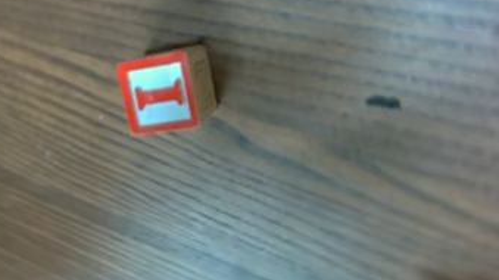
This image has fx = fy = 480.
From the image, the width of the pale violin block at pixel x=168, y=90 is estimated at 3.8 cm.
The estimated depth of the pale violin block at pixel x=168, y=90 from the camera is 18.5 cm.
